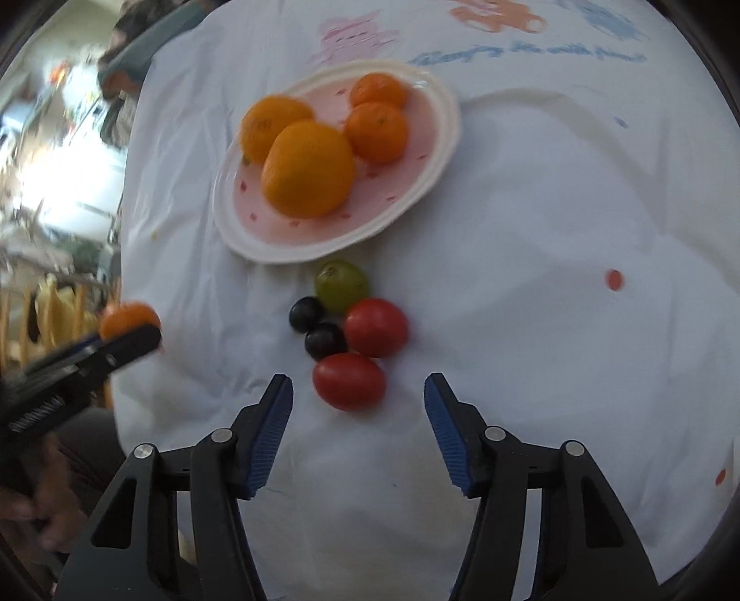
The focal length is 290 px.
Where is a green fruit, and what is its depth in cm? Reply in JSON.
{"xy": [340, 285], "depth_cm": 15.0}
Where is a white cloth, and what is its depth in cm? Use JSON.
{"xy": [525, 203], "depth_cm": 12.9}
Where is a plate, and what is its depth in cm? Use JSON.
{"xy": [260, 234], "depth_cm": 19.0}
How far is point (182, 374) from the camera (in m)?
0.197
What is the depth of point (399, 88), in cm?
16.0
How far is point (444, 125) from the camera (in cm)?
14.4
